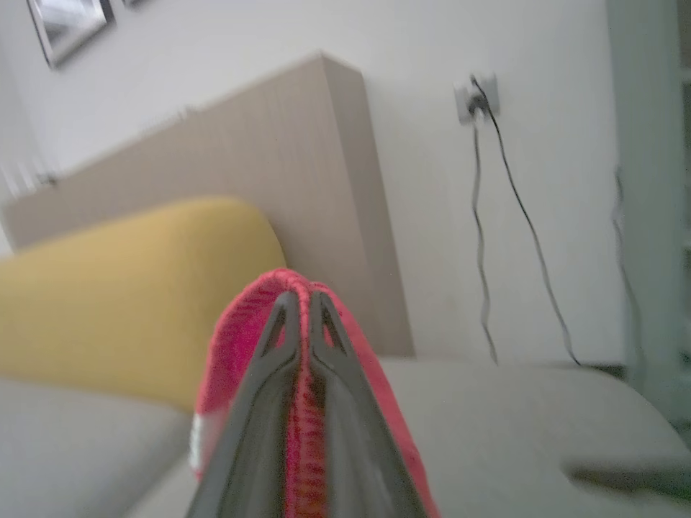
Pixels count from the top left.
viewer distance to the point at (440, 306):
99.5 cm
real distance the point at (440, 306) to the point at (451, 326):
6.3 cm
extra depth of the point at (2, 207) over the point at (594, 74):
51.1 cm
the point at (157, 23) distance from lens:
106.1 cm
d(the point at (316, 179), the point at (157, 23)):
83.6 cm
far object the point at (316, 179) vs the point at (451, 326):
the point at (451, 326)
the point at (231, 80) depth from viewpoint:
103.2 cm
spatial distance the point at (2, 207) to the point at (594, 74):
197.6 cm
